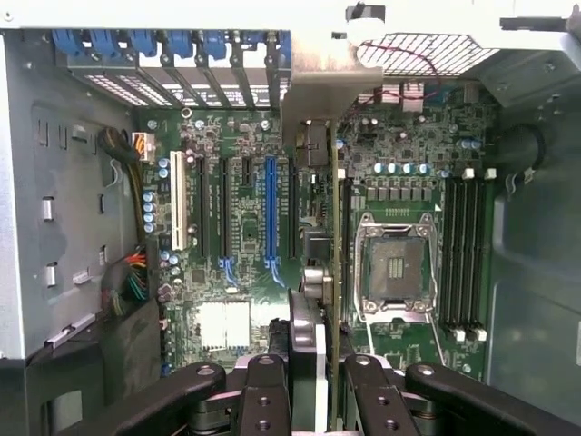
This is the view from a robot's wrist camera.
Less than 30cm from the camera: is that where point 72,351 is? yep
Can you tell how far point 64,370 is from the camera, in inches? The depth is 7.8in.
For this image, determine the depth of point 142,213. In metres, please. Maybe 0.323m.
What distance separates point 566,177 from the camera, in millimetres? Approximately 243mm.
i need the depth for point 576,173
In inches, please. The depth is 9.2in.
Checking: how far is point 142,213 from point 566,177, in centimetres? Roughly 33.3cm.
